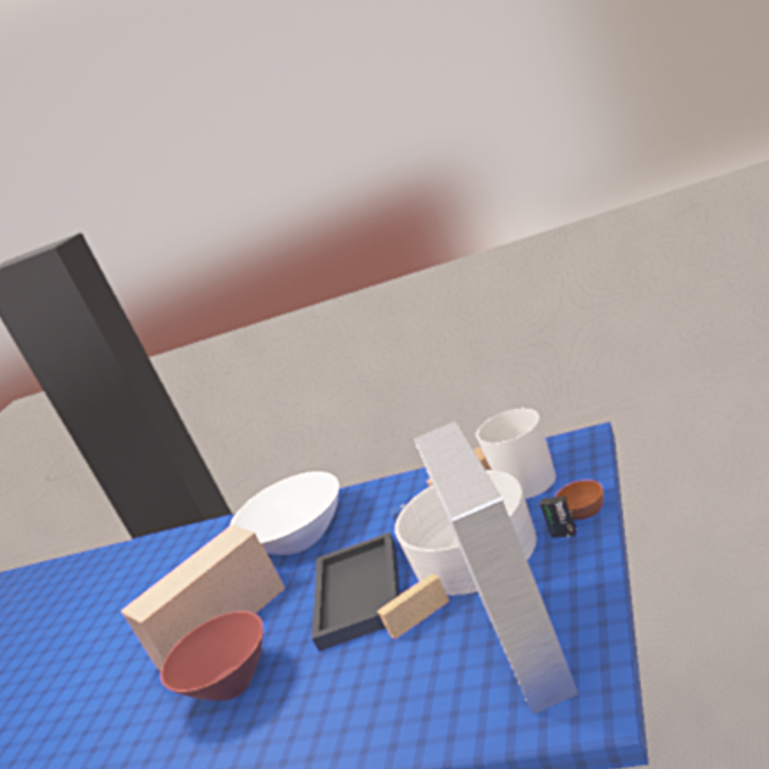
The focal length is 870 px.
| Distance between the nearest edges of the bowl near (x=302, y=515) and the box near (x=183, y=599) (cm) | 0.8 cm |
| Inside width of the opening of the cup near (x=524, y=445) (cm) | 8.2 cm |
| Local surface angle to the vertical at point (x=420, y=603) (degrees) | 1 degree |
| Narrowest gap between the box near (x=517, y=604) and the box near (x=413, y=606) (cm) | 5.1 cm |
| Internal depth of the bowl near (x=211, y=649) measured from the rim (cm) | 5.0 cm |
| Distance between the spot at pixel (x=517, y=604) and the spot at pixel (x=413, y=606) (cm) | 24.4 cm |
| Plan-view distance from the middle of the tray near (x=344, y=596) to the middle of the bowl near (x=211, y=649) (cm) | 18.4 cm |
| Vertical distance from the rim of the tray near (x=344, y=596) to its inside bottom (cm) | 1.2 cm |
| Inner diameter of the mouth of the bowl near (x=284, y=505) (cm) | 16.2 cm |
